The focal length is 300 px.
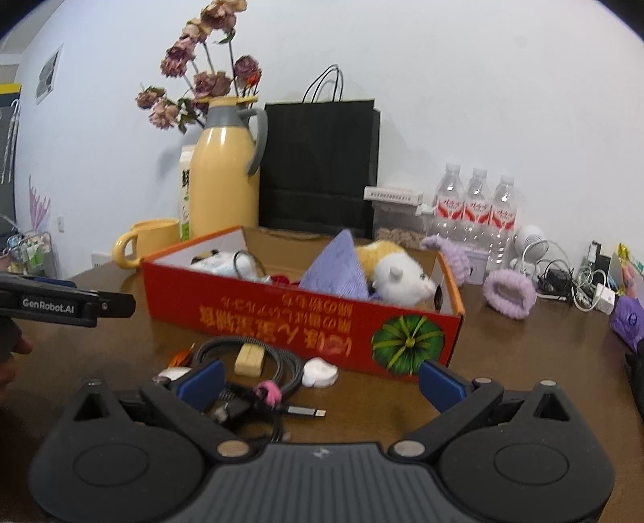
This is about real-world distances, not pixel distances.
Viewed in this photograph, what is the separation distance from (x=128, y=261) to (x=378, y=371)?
43.0cm

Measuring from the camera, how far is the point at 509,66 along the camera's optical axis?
431mm

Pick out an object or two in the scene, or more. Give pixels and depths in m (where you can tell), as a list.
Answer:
- purple headband (509, 291): 0.382 m
- purple cloth (336, 267): 0.317 m
- small wooden block (248, 359): 0.239 m
- plush toy (397, 274): 0.277 m
- coiled black cable (262, 374)
- red cardboard box (281, 317): 0.252 m

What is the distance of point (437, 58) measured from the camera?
0.484 meters

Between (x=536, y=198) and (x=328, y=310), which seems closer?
(x=328, y=310)

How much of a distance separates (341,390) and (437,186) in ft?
1.756

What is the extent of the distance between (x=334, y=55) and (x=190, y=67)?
45.1cm

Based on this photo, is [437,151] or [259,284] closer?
[259,284]

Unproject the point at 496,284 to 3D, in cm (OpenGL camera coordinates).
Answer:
(26.0, 0.9, -39.6)

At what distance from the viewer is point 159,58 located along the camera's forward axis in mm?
670

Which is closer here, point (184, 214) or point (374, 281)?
point (374, 281)

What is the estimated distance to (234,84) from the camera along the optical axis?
19.26 inches

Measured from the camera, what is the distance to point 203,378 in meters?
0.107

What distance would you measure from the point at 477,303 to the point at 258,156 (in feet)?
1.415

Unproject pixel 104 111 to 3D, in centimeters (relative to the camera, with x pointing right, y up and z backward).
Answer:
(-88.8, 72.8, -80.7)

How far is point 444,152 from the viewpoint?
22.22 inches

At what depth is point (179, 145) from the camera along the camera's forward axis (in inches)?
29.80

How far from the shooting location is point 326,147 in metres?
0.544
